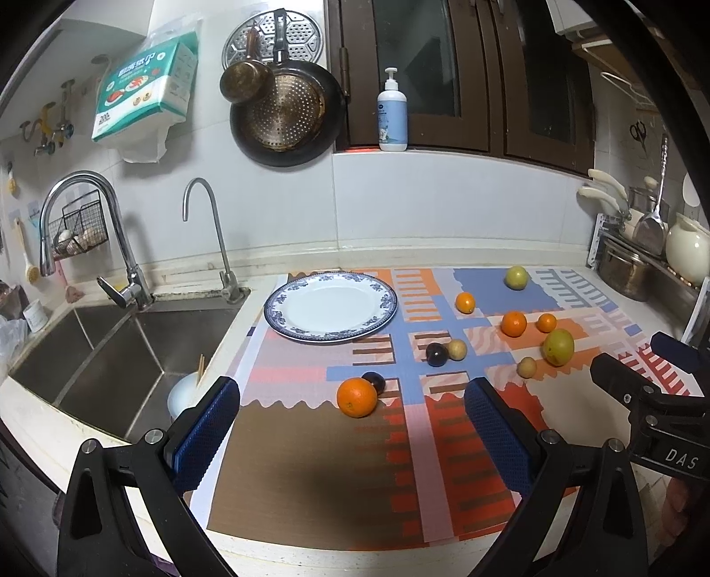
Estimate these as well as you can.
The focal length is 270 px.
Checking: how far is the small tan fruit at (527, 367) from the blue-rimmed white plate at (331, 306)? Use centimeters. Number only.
31.2
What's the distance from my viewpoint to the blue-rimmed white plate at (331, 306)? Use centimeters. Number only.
45.2
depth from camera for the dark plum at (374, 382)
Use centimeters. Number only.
28.2
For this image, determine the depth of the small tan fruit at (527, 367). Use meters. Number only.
0.277
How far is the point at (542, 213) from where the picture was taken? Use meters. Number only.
0.524
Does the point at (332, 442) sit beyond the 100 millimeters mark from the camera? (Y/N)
Y
